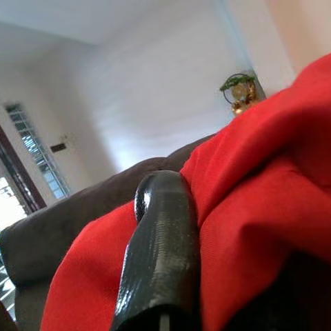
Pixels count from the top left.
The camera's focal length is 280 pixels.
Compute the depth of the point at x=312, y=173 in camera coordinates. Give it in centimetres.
6.3 centimetres
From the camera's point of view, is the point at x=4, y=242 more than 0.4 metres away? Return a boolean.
true
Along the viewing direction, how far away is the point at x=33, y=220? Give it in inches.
34.6 inches
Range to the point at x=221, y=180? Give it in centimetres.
6.6 centimetres
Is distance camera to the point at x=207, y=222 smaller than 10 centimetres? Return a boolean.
true
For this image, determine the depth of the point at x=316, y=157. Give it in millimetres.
62 millimetres
